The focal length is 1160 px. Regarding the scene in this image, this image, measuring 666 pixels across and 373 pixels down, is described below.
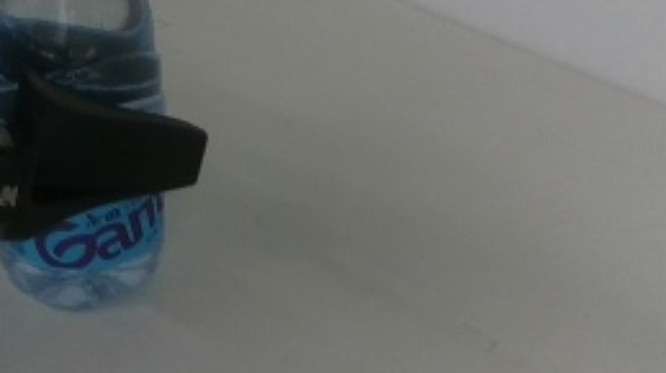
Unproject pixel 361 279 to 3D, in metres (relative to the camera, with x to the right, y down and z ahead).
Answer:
(0.011, 0.038, 0.473)

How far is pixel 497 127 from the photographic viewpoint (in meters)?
0.580

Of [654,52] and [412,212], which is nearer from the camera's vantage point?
[412,212]

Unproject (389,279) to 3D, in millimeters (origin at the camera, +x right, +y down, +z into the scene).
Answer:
(23, 38, 475)

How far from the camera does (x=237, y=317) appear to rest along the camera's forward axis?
1.460 ft

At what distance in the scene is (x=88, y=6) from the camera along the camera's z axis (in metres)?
0.371

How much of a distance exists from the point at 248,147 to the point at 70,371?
0.164 m

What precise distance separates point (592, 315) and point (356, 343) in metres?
0.098

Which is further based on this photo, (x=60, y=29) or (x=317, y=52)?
(x=317, y=52)

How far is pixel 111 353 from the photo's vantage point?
421 mm

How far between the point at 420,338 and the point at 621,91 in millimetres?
234

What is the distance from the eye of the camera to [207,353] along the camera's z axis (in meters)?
0.427

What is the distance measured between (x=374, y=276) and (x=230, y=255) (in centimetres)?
5.9

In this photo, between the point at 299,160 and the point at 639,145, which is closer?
the point at 299,160

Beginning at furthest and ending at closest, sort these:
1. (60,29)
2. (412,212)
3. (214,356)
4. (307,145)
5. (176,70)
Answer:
(176,70), (307,145), (412,212), (214,356), (60,29)

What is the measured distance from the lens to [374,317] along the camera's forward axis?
1.492 ft

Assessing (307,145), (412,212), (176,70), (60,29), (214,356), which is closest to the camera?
(60,29)

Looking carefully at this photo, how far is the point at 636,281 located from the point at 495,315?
2.65 inches

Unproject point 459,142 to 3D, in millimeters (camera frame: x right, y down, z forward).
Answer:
(60, -21, 565)

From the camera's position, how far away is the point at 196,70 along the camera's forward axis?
23.30 inches

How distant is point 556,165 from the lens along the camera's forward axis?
0.557 metres

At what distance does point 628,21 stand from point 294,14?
176mm

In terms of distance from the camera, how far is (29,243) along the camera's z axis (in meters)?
0.407
